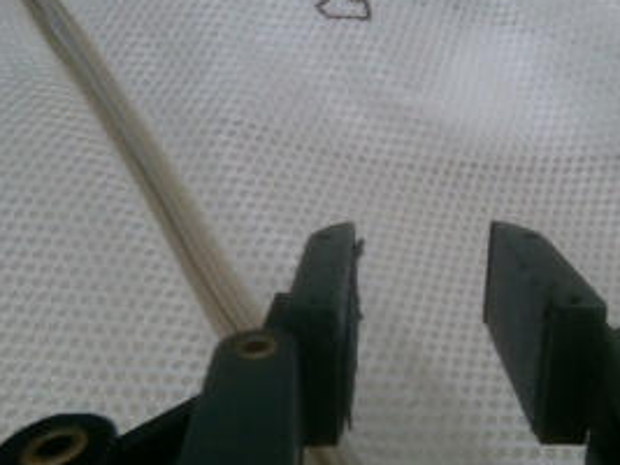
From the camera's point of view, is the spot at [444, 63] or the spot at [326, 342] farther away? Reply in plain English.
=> The spot at [444, 63] lies farther out.
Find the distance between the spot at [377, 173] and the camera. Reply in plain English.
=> 19.0 cm, roughly.
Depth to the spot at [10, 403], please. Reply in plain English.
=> 14.5 cm.
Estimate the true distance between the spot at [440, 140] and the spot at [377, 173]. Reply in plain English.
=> Straight line: 2.9 cm.
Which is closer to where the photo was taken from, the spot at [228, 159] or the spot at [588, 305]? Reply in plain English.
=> The spot at [588, 305], I think.
